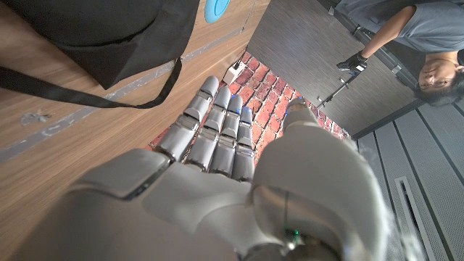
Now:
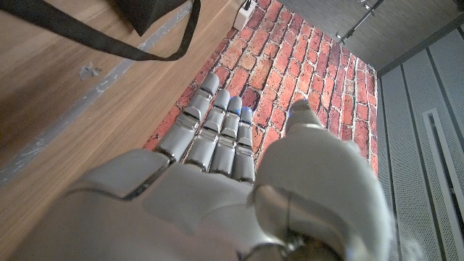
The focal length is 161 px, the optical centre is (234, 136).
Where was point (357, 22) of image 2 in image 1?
[335, 91]
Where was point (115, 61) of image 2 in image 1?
[73, 108]
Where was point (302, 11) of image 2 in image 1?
[289, 75]
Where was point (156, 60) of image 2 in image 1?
[127, 107]
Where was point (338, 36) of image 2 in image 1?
[319, 99]
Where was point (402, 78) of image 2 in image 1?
[375, 143]
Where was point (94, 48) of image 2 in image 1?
[46, 98]
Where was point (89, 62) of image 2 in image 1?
[37, 110]
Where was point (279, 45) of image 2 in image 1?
[262, 102]
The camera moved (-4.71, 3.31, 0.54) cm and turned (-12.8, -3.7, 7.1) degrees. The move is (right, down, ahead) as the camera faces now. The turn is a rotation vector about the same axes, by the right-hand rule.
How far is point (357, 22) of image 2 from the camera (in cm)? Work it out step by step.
In image 1: (335, 91)
Lens distortion: small, but non-square pixels can throw off triangulation
Depth by eye: about 161.6 cm
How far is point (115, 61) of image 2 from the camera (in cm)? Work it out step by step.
In image 1: (73, 108)
Lens distortion: small, but non-square pixels can throw off triangulation
Depth by eye: about 20.4 cm
